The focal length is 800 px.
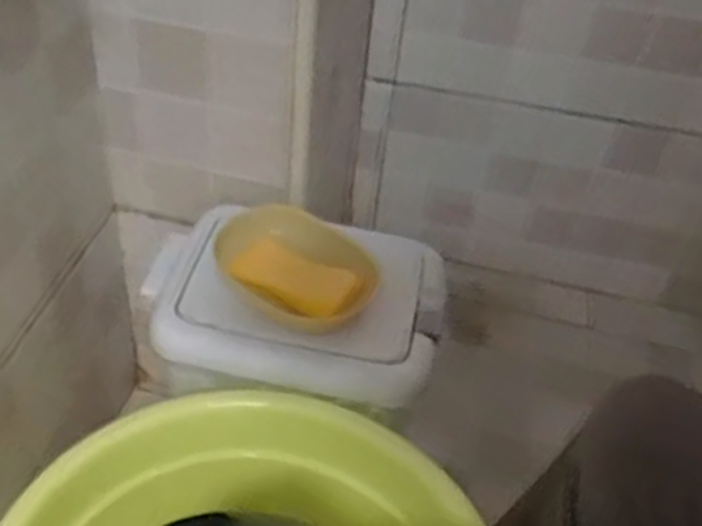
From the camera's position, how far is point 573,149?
1106mm

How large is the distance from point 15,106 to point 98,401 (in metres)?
0.382

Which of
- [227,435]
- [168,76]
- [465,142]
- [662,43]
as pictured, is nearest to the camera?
[227,435]

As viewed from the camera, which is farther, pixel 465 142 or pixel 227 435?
pixel 465 142

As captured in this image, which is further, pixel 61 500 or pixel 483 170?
pixel 483 170

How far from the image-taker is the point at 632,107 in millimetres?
1037

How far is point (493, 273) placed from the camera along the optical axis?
1.243 metres

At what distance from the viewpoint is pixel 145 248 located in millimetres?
904

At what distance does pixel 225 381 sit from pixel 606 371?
657 millimetres

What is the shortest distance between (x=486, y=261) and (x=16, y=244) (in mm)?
750

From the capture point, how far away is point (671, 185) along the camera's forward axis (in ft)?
3.668

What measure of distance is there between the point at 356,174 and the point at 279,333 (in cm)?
56.2

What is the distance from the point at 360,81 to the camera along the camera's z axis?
1.104 meters

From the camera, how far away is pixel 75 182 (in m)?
0.767

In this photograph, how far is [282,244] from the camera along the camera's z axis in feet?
2.325

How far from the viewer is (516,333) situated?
115.6 cm

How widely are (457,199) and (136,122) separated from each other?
55.6cm

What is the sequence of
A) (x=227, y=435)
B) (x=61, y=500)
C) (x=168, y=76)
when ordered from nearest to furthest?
(x=61, y=500) < (x=227, y=435) < (x=168, y=76)

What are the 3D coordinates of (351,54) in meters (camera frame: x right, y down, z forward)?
(0.000, -0.280, 1.080)

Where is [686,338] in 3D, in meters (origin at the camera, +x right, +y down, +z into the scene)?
(0.488, 0.111, 1.195)

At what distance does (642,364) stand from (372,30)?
0.598 metres

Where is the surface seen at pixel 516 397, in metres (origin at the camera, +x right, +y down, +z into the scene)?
(0.219, 0.179, 1.075)

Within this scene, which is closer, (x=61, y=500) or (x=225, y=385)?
(x=61, y=500)
